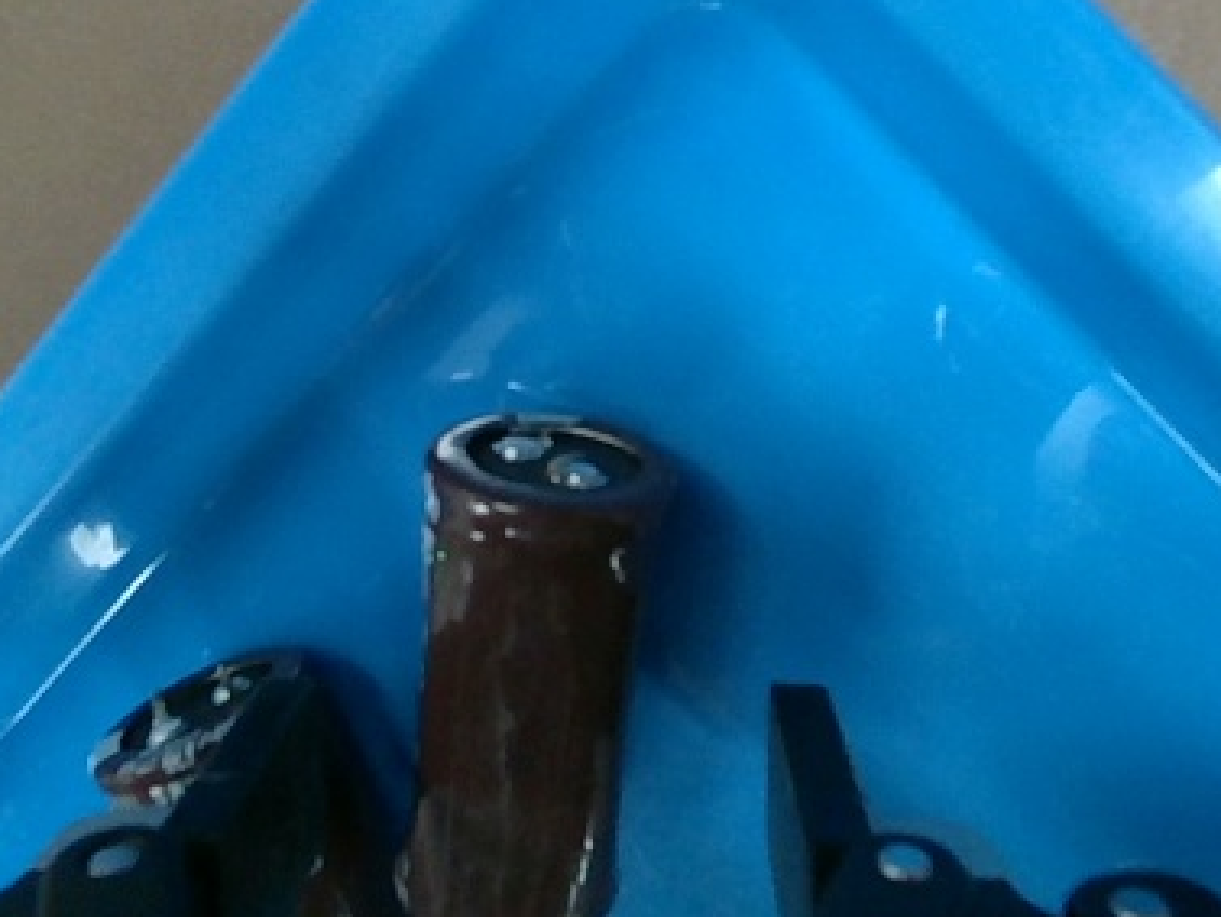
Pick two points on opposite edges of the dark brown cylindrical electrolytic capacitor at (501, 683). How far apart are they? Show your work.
Real span ≈ 2.3 cm
Endpoints: (424, 679), (627, 692)
Span in the image = sqrt((627 - 424)^2 + (692 - 679)^2) = 203 px
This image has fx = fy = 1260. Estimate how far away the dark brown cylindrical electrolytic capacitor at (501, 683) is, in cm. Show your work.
Distance = focal length * real span / span in the image = 1260 * 2.3 / 203 = 14.3 cm
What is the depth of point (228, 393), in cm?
15.3
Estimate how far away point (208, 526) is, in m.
0.175
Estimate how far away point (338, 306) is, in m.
0.155
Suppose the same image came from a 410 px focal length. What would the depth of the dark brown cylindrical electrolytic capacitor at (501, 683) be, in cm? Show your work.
Distance = focal length * real span / span in the image = 410 * 2.3 / 203 = 4.6 cm
